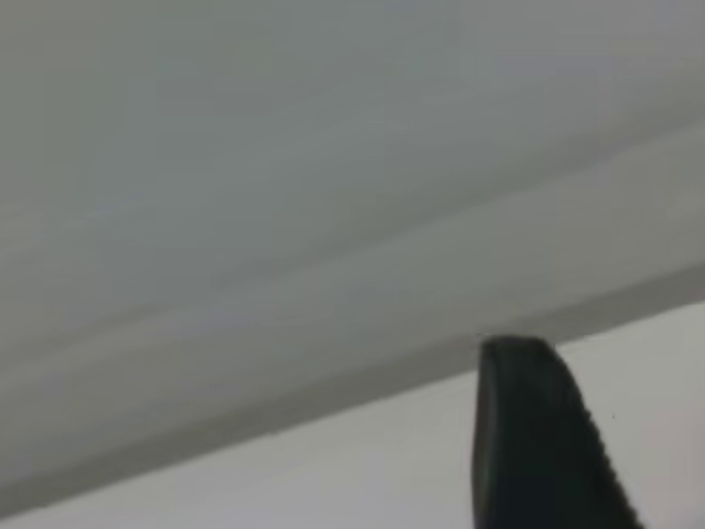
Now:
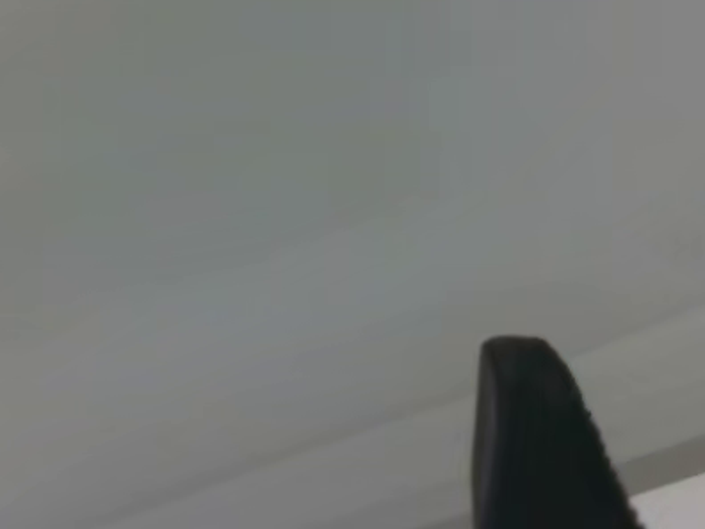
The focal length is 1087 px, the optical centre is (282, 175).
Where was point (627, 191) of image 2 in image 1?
[558, 2]
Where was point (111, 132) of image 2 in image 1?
out of view
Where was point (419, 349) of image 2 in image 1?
[313, 189]
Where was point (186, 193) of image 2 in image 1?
out of view
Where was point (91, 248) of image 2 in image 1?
out of view
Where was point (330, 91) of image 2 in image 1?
out of view
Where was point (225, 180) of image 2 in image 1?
out of view
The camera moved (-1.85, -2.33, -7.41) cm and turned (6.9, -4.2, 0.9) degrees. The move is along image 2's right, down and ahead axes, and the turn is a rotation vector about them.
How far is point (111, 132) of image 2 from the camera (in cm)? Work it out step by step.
Same point in image 1: out of view, so can't triangulate
Depth ≈ 40.3 cm
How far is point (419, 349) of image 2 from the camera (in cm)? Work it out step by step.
Same point in image 1: (313, 189)
Lens distortion: small
With the camera's turn undone = (313, 189) rotated by (-6.9, 4.2, -0.9) degrees = (395, 320)
Parallax in y = 320 − 349 = -29 px
Pixels from centre = 320 − 175 = 145 px
Depth = (focal length × move down − pixels from centre × move ahead) ÷ parallax = (1087 × (-2.33) − 145 × (-7.41)) ÷ (-29) = (-2532.71 − (-1074.45)) ÷ (-29) = -1458.26 ÷ (-29) = 50.3 cm
